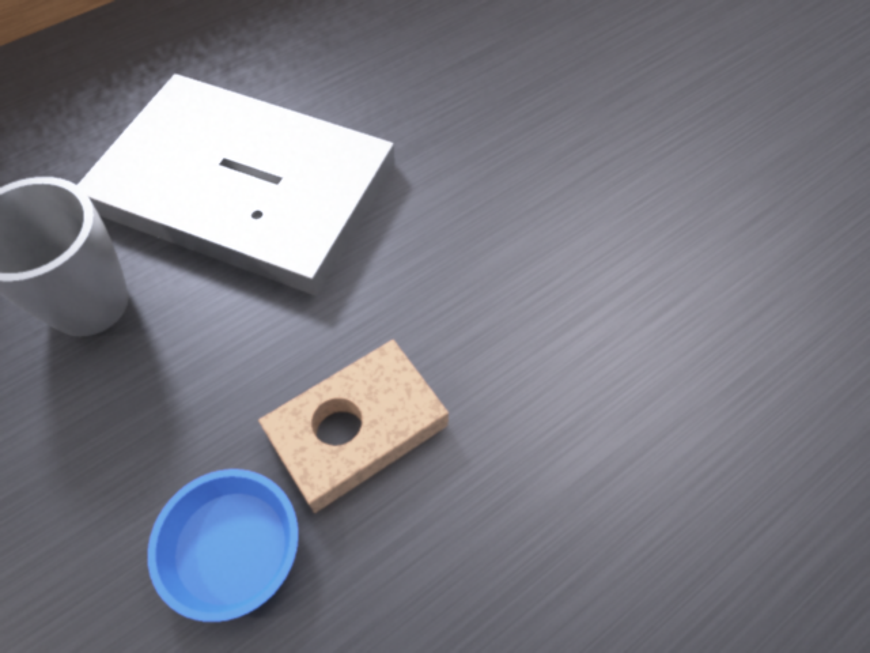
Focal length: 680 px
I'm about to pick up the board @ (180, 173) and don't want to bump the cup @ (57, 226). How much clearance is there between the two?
approximately 0.8 inches
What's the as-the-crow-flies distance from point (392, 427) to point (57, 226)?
approximately 6.3 inches
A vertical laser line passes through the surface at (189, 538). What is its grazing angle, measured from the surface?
approximately 90°
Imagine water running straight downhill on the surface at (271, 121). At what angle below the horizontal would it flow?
approximately 0°
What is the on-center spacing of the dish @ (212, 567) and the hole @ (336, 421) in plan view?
approximately 2.2 inches
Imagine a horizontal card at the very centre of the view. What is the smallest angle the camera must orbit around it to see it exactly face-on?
approximately 29°
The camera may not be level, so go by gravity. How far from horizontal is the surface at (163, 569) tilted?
approximately 70°
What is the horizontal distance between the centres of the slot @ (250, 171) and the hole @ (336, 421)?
approximately 5.1 inches
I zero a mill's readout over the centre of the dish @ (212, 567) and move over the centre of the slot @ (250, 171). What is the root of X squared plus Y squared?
approximately 6.5 inches
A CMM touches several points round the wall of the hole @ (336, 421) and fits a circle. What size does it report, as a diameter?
approximately 0.8 inches
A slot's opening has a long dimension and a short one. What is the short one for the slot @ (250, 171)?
approximately 0.2 inches
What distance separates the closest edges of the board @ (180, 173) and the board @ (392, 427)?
approximately 1.7 inches
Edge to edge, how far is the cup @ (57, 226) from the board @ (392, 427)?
approximately 3.2 inches
